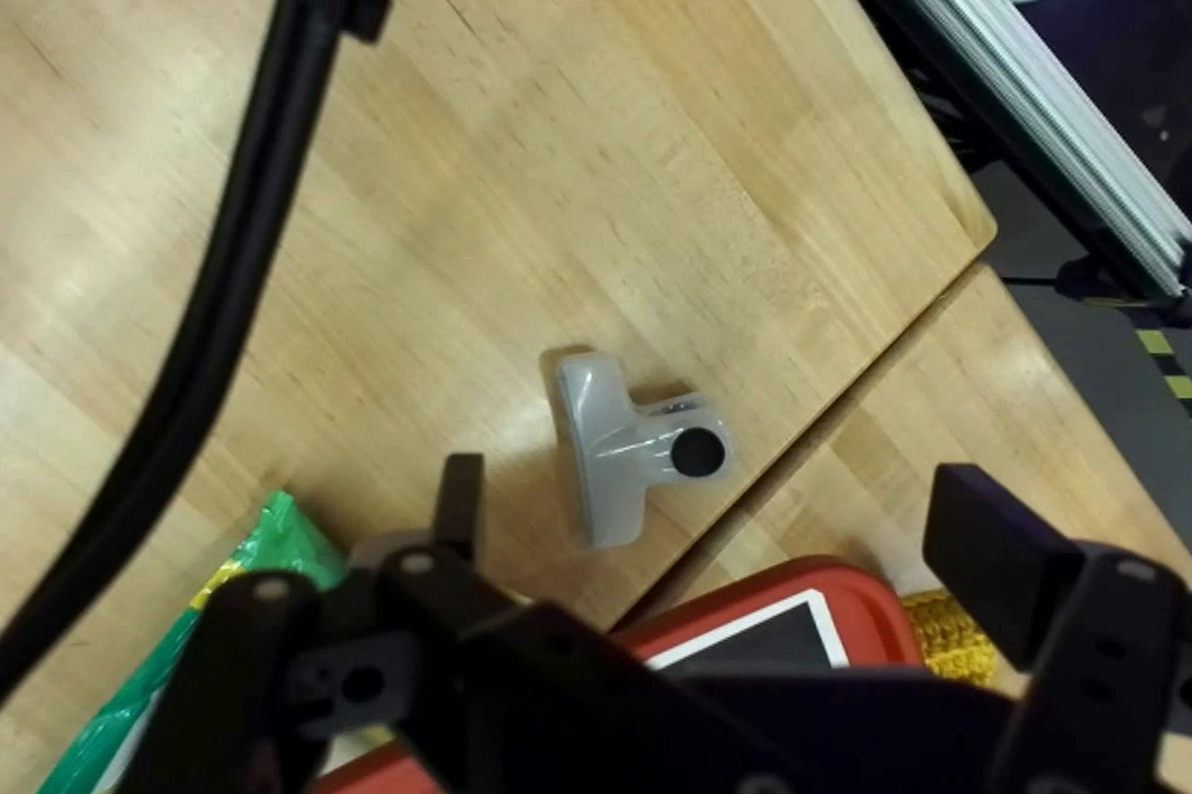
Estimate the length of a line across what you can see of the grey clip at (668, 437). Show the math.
Physical span ≈ 6.3 cm
Endpoints: (575, 454), (725, 427)
Span in the image = √((725 - 575)² + (454 - 427)²) = 152 px
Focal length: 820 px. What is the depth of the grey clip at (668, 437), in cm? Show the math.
Depth = focal length · physical span / span in the image = 820 · 6.3 / 152 = 34.0 cm
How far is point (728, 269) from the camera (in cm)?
37.3
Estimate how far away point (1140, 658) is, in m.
0.090
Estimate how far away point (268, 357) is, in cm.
32.4
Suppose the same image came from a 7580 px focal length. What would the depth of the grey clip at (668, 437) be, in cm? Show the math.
Depth = focal length · physical span / span in the image = 7580 · 6.3 / 152 = 314.2 cm
